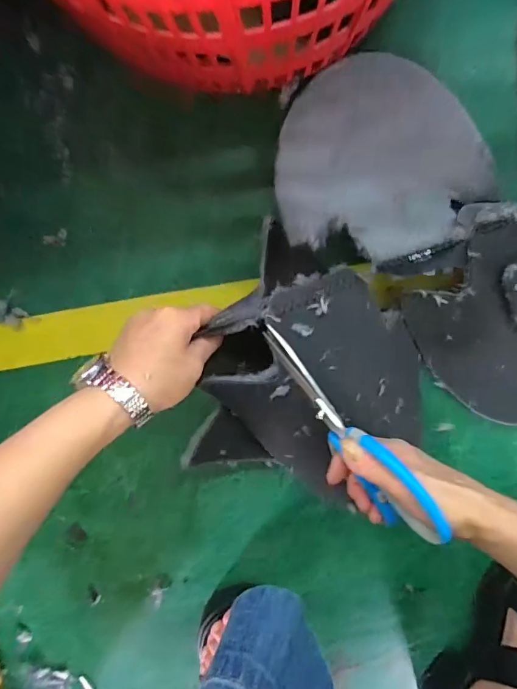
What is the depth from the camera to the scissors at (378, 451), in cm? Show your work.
Edge pixels: (263, 333), (449, 541)
Actual span across the view: about 20.2 cm
Span in pixels = sqrt((449 - 263)^2 + (541 - 333)^2) = 279 px
Focal length: about 420 px
Distance = focal length * actual span / span in pixels = 420 * 20.2 / 279 = 30.4 cm
